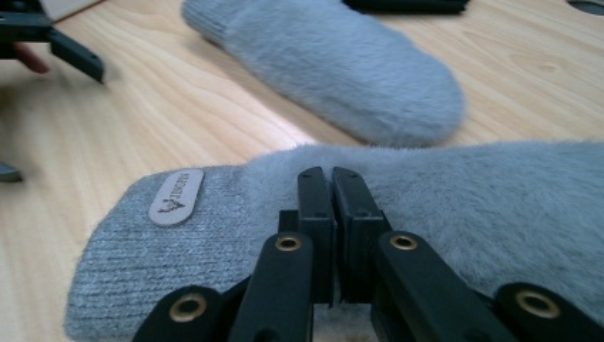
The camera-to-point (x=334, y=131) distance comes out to 20.0 centimeters.
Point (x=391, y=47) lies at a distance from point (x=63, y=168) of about 22.7 centimeters.
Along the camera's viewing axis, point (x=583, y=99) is 19.3 centimeters out.
